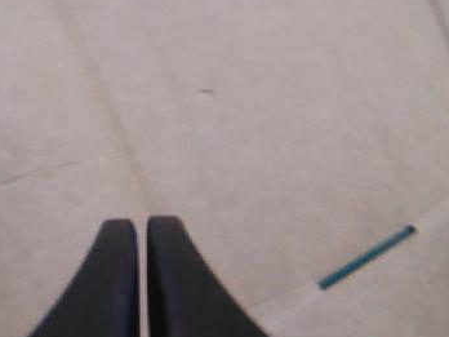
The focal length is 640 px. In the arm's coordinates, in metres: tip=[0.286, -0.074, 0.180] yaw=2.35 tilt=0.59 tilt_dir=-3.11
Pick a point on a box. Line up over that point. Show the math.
Box: pixel (115, 12)
Going straight down, the gripper lands at: (7, 208)
Gap right in the image: about 0.044 m
Gap up in the image: about 0.072 m
Image right, in the arm's axes = (cos(yaw), sin(yaw)) = (cos(2.35), sin(2.35)) = (-0.703, 0.711)
Image up, in the arm's axes = (-sin(yaw), cos(yaw)) = (-0.711, -0.703)
Move = gap right * image right + gap up * image up = 0.044 * (-0.703, 0.711) + 0.072 * (-0.711, -0.703) = (-0.082, -0.019) m
Target = tip + move = (0.286, -0.074) + (-0.082, -0.019) = (0.204, -0.093) m
Distance to move = sqrt((-0.082)^2 + (-0.019)^2) = 0.084 m
Already lined up (within 0.02 m)? 0.084 >= 0.02, so no
